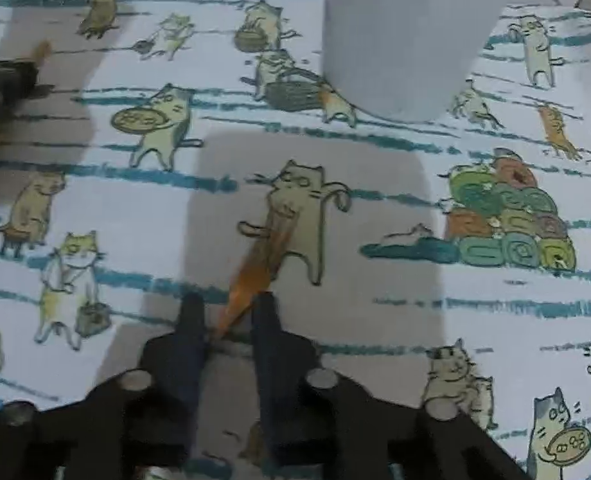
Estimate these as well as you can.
- depth from camera for the cat-printed cloth at (390, 232)
Use millimeters. No need to be exact. Number only.
= 151
- What's the camera's distance to the tall white plastic cup at (406, 1)? Use millimeters. No need to be exact. Number only.
= 118
- Which has the lower depth value, the point at (514, 90) or the point at (367, 10)?
= point at (367, 10)
- How much farther off is the point at (452, 121) than the point at (67, 265)? Use millimeters. No need to be exact. Number only.
= 52
- Identify whichever of the point at (357, 372) and the point at (168, 204) lies farther from the camera.
= point at (168, 204)
